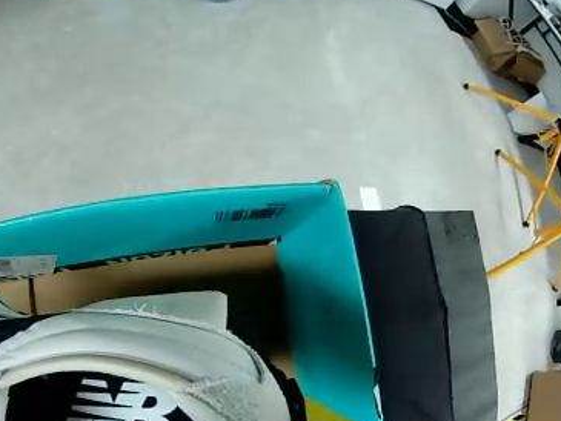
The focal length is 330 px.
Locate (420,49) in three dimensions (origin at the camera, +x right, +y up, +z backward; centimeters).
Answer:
(86.9, 108.7, -177.3)

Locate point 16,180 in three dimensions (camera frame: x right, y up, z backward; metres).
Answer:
(-1.043, 0.191, -0.974)

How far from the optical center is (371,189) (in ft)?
4.25

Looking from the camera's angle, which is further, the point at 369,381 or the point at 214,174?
the point at 214,174

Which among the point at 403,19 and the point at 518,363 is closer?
the point at 518,363

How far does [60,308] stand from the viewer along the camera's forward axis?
24.8 cm

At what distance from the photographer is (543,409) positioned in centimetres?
107.1

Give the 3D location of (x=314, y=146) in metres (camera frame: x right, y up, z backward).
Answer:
(0.135, 0.263, -1.296)

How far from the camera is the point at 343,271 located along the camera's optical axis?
0.18 meters

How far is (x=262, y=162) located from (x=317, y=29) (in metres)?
0.94

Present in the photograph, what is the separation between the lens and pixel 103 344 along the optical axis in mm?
69

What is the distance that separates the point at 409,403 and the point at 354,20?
2.00 meters

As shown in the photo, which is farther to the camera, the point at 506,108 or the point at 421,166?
the point at 506,108

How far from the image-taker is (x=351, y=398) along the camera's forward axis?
17.1 cm

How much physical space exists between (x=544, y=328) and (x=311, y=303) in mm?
2037

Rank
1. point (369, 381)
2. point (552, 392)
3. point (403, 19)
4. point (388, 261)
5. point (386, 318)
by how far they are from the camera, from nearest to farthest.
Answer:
point (369, 381)
point (386, 318)
point (388, 261)
point (552, 392)
point (403, 19)

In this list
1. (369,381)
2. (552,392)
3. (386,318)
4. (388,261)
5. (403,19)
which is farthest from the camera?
(403,19)

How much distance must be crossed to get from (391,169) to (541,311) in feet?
4.26

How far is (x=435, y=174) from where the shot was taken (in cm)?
142.7

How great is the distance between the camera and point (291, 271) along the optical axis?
0.27 m

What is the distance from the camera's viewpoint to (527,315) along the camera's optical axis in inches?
53.29

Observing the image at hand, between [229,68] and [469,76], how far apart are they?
1.62 meters
